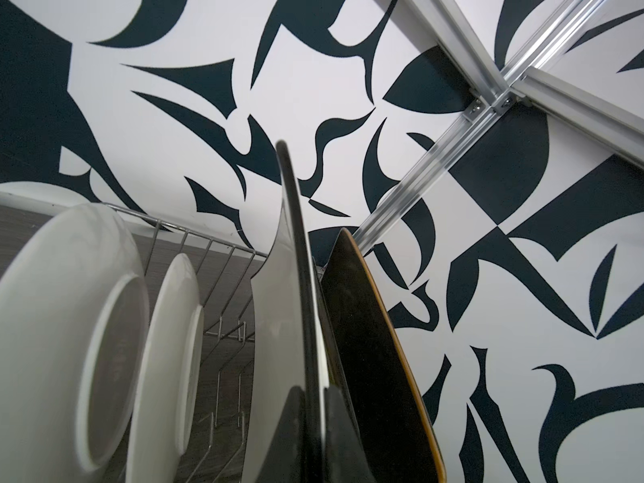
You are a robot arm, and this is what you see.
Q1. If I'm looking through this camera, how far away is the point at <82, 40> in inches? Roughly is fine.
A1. Its depth is about 10 inches.

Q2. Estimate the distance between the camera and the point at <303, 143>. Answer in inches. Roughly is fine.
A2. 16 inches or so.

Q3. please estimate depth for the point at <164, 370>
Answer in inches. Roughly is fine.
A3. Looks like 6 inches.

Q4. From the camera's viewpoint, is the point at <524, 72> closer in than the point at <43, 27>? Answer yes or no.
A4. No

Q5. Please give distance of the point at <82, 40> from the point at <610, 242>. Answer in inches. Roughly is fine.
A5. I'd say 23 inches.

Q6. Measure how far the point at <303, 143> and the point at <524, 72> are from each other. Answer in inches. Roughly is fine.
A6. Straight line: 13 inches.

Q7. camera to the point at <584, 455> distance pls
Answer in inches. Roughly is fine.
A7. 11 inches from the camera.

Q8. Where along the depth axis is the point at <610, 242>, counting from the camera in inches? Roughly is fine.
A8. Close to 12 inches.

